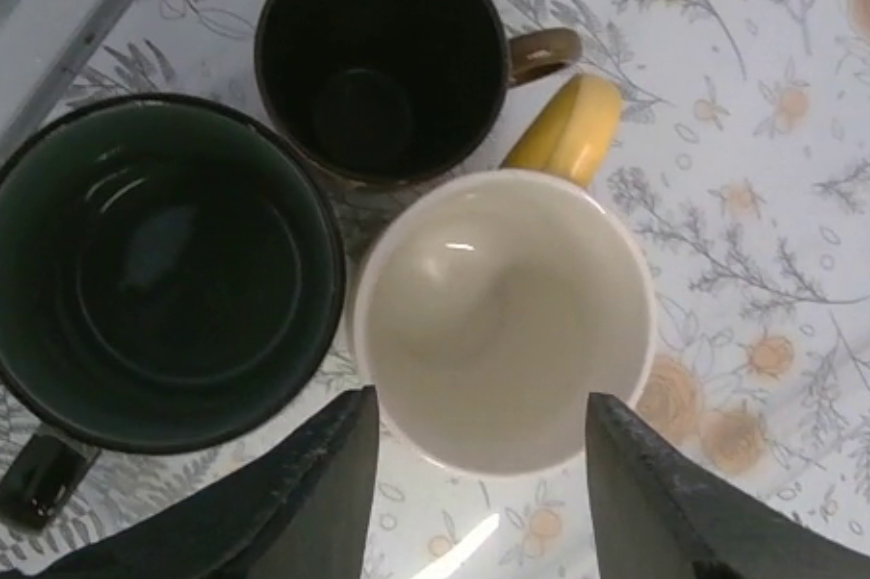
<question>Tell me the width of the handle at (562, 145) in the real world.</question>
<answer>0.021 m</answer>
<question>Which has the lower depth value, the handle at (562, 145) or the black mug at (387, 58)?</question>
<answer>the handle</answer>
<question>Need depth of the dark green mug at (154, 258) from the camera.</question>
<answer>0.281 m</answer>
